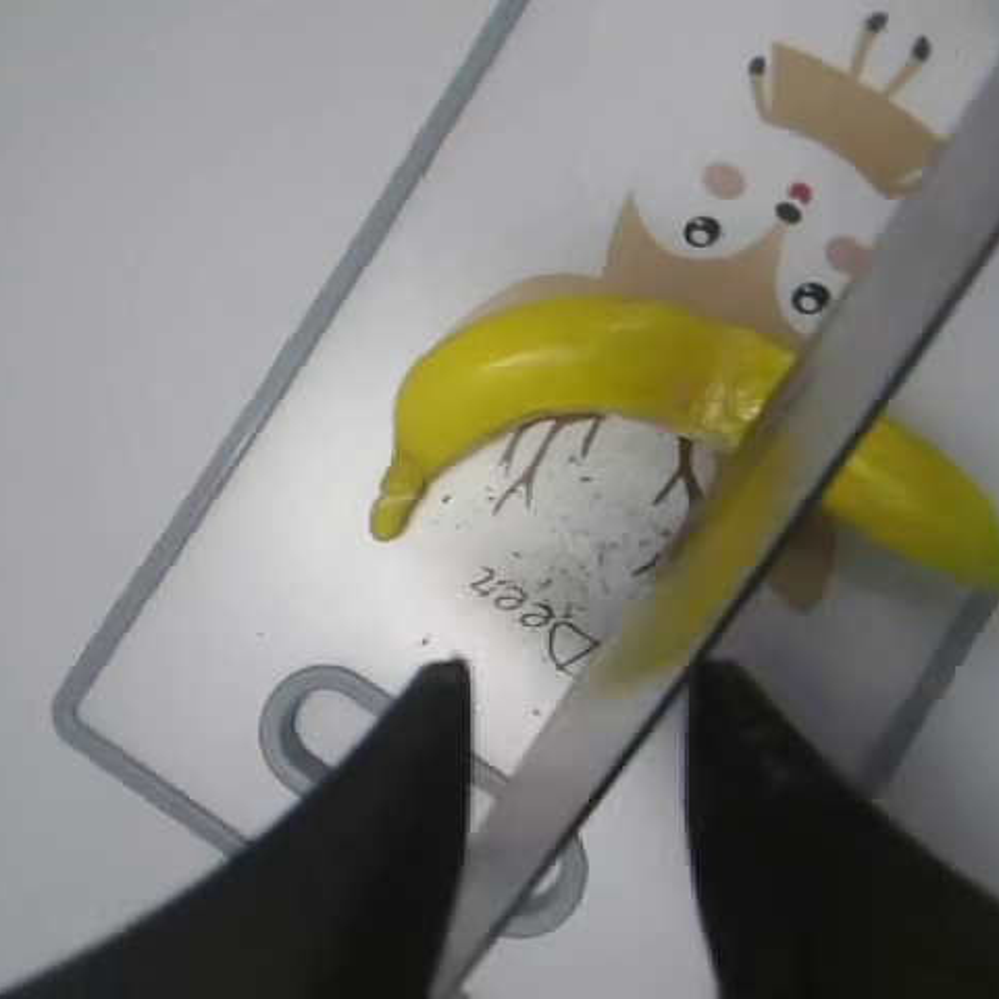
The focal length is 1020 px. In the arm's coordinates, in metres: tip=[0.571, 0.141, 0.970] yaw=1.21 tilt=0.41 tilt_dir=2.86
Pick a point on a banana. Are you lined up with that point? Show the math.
Banana: at (650, 363)
Spot straight below the gripper: (592, 605)
Offset right in the picture: about 0.015 m
Offset up in the picture: about 0.070 m
Picture right, in the arm's axes = (cos(yaw), sin(yaw)) = (cos(1.21), sin(1.21)) = (0.353, 0.936)
Picture up, in the arm's axes = (-sin(yaw), cos(yaw)) = (-0.936, 0.353)
Move = offset right * picture right + offset up * picture up = 0.015 * (0.353, 0.936) + 0.070 * (-0.936, 0.353) = (-0.060, 0.039) m
Target = tip + move = (0.571, 0.141) + (-0.060, 0.039) = (0.511, 0.180) m
Length of the move = sqrt((-0.060)^2 + 0.039^2) = 0.072 m
Lined up (within 0.02 m)? 0.072 >= 0.02, so no
